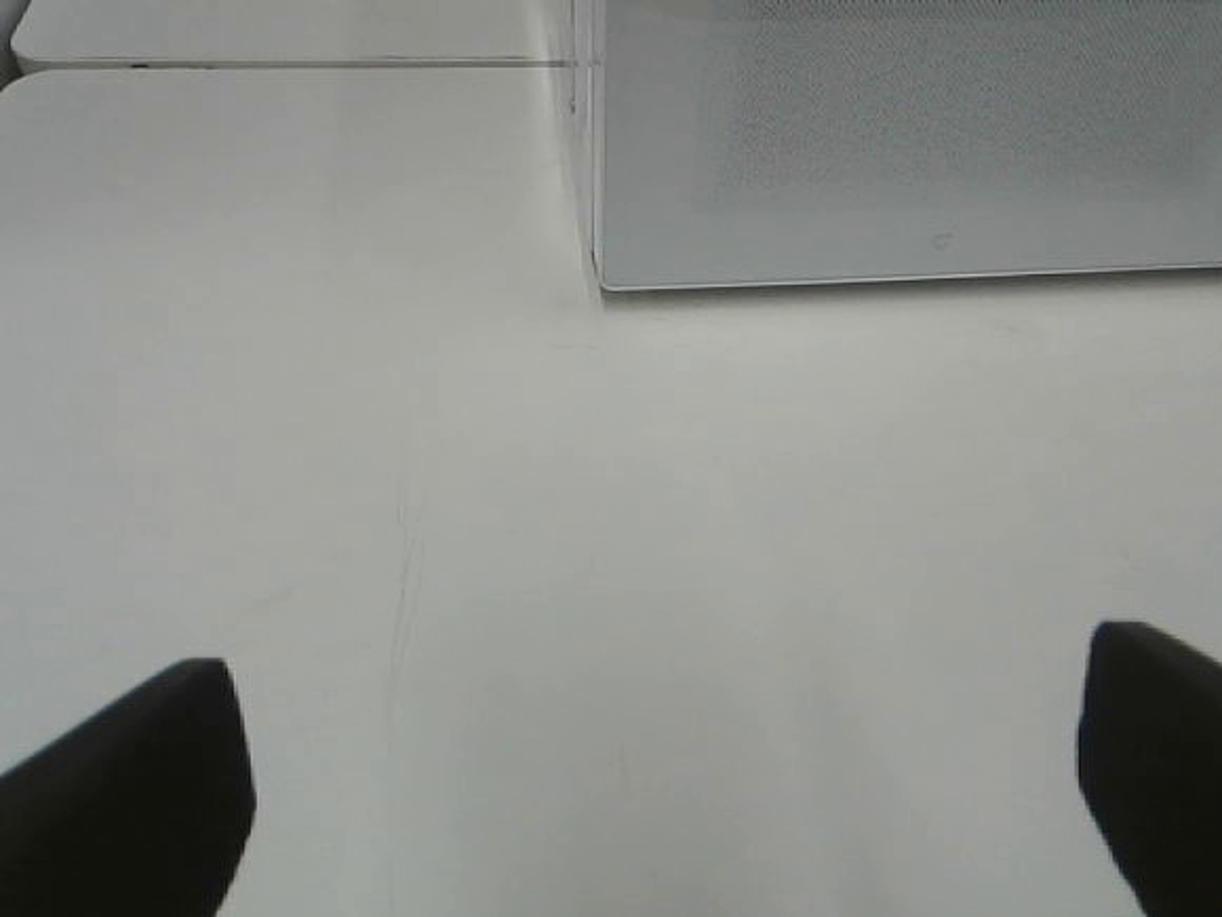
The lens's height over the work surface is 348 millimeters.
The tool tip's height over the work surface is 237 millimeters.
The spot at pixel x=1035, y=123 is 103 millimeters above the work surface.
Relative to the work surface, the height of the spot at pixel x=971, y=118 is 106 millimeters.
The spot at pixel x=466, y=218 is 0 millimeters above the work surface.
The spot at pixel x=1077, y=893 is 0 millimeters above the work surface.
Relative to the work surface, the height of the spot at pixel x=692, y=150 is 94 millimeters.
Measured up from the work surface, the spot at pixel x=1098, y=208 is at 55 millimeters.
